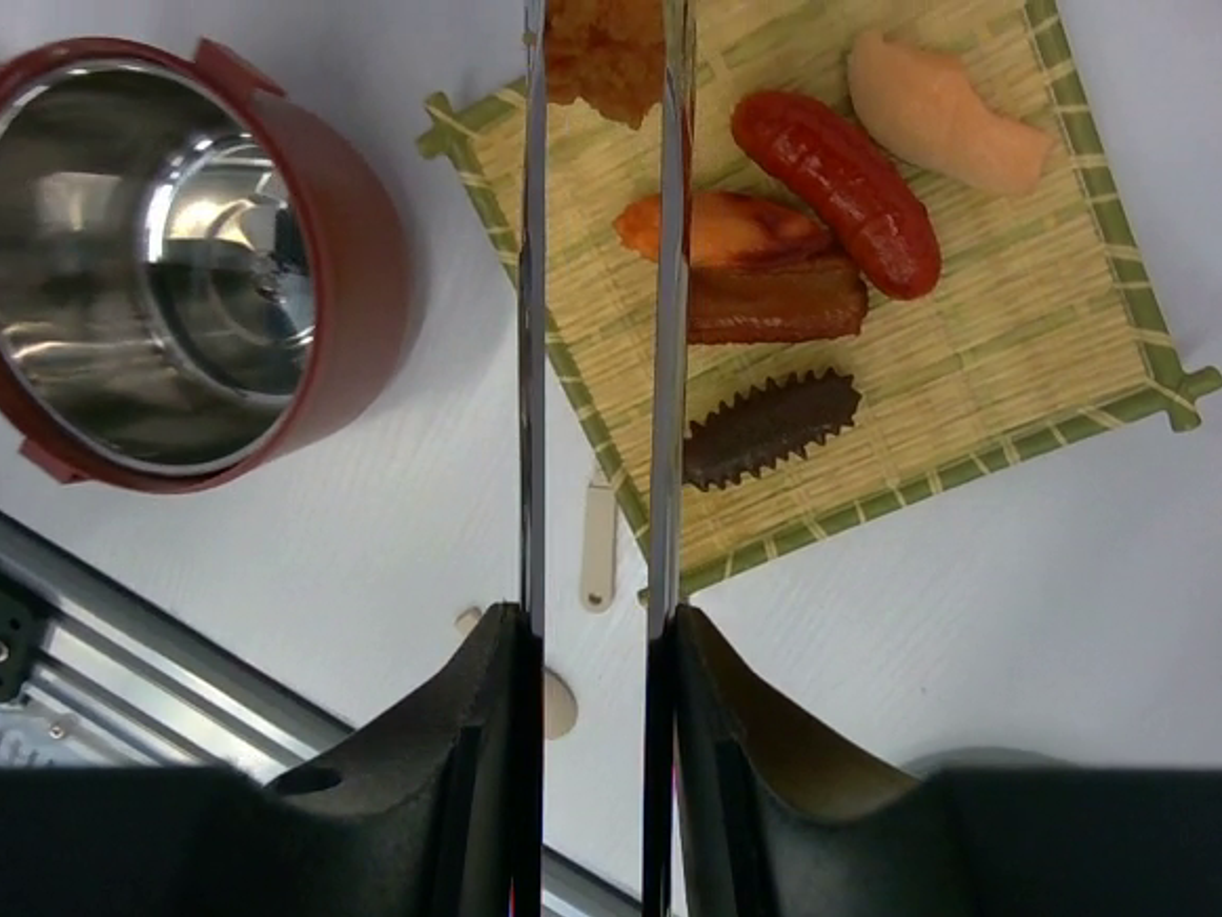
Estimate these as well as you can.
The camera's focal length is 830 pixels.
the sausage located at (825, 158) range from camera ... 28 centimeters
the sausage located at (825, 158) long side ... 9 centimeters
